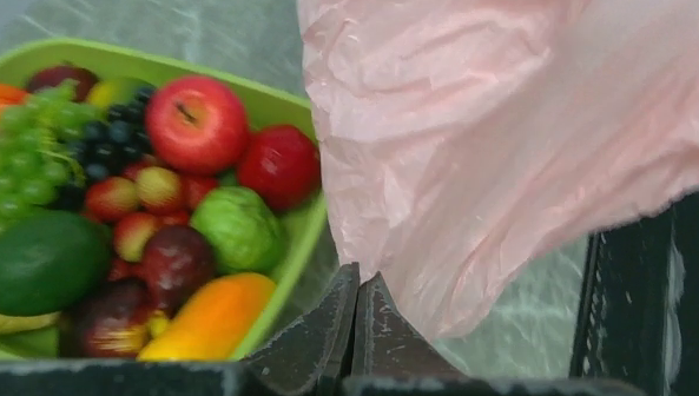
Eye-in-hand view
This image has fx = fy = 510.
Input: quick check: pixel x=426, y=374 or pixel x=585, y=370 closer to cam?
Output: The nearer to the camera, of pixel x=426, y=374 and pixel x=585, y=370, is pixel x=426, y=374.
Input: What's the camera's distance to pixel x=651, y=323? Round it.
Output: The distance between the lens and pixel x=651, y=323 is 40 centimetres.
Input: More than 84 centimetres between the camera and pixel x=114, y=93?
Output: Nope
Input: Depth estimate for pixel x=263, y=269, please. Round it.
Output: Pixel x=263, y=269 is at a depth of 41 centimetres.
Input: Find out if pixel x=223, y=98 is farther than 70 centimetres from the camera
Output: Nope
